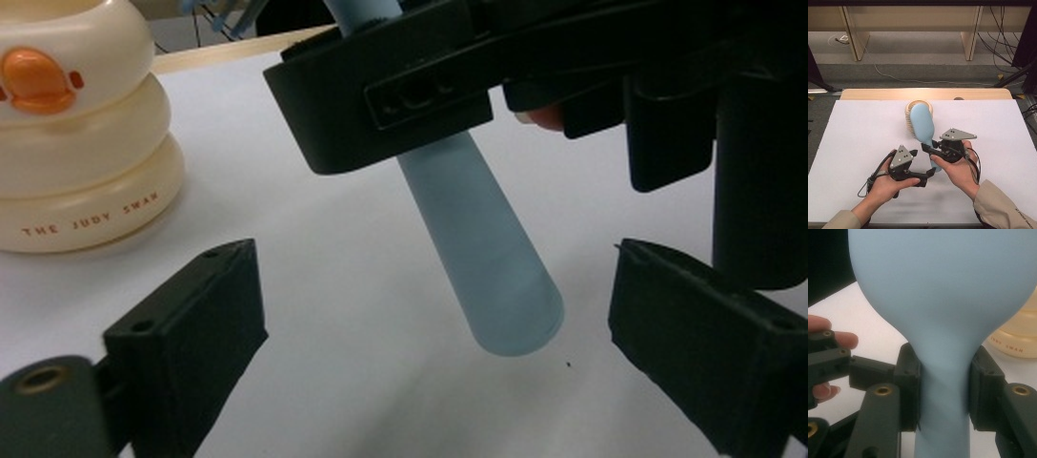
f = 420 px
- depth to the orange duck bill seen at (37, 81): 0.15 meters
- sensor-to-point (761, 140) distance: 0.09 meters
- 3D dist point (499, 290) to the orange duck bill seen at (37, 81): 0.17 meters
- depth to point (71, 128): 0.17 meters
